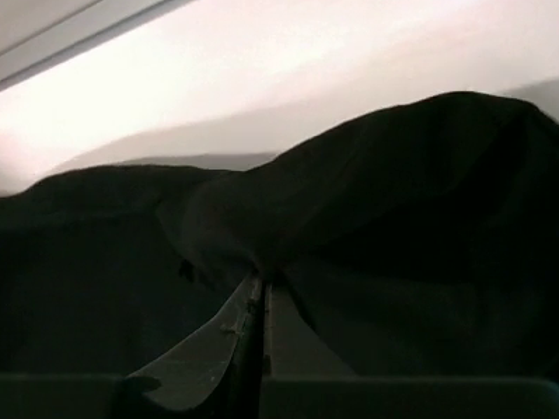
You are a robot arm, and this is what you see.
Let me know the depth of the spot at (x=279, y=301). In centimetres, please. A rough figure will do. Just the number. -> 12
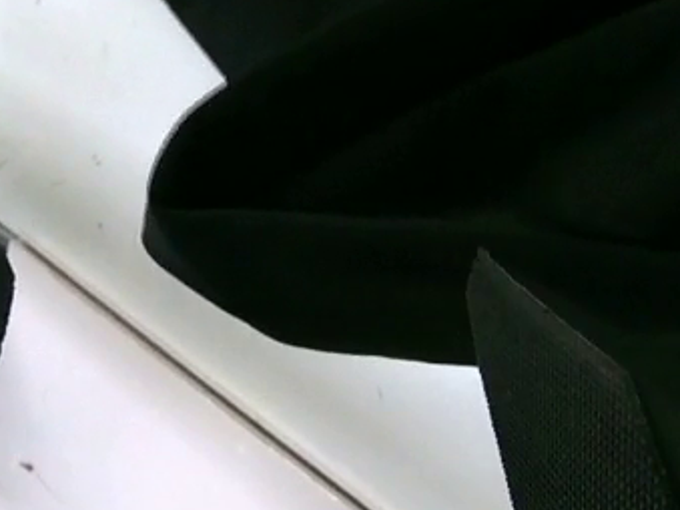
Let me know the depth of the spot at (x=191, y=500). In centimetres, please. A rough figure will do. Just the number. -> 46
